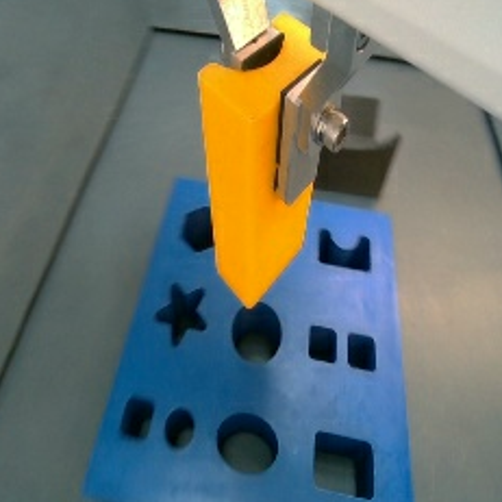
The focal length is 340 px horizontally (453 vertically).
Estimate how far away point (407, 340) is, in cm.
34.2
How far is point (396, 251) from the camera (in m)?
0.390
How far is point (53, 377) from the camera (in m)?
0.317
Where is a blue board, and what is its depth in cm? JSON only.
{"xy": [198, 411], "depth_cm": 25.9}
